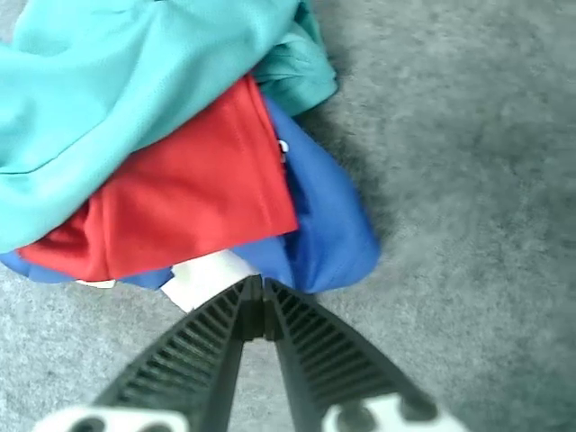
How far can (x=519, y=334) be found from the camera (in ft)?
0.82

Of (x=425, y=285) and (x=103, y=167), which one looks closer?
(x=103, y=167)

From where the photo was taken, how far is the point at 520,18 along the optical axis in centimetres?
25.3

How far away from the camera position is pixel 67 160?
18.8 cm

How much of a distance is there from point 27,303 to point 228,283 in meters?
0.20

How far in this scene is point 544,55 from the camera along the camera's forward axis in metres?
0.25

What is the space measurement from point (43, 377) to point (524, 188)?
14.91 inches

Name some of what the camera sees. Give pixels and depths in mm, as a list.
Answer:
- teal shirt [136, 81]: 191 mm
- red shirt [190, 199]: 210 mm
- blue shirt [328, 229]: 240 mm

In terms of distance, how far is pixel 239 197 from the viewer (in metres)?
0.22

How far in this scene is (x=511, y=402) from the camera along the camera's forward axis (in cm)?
24.9

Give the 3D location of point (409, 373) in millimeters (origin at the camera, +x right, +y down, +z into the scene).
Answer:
(78, 100, 261)

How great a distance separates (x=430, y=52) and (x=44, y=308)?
1.134 ft

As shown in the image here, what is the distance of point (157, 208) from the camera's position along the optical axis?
0.20m

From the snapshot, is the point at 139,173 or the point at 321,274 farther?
the point at 321,274

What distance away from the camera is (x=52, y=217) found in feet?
0.61

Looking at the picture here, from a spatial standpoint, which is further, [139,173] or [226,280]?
[226,280]

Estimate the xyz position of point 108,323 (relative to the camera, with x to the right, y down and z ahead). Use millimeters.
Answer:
(-138, 82, 315)

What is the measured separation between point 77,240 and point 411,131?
206 millimetres
